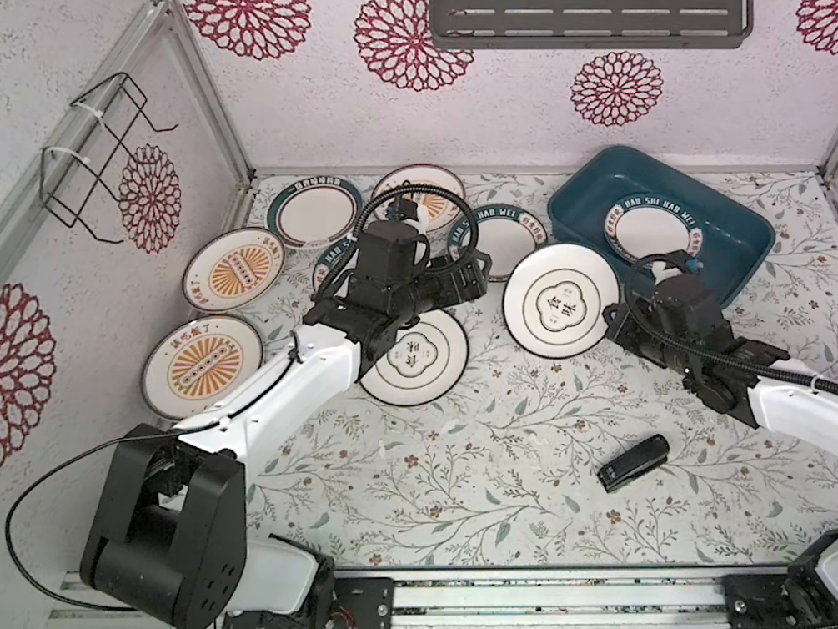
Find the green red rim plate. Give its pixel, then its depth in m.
(308, 213), 1.170 m
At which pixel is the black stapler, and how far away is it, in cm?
(658, 446), 84.9 cm
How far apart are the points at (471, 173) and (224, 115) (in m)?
0.47
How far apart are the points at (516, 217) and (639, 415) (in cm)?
42.3
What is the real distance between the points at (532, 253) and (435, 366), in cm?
23.4
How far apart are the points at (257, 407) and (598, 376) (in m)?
0.58
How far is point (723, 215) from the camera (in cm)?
111.8
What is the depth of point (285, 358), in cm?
55.5
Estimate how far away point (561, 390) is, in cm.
94.8
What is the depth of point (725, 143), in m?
1.27
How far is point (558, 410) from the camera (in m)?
0.93
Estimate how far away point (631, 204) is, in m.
1.17
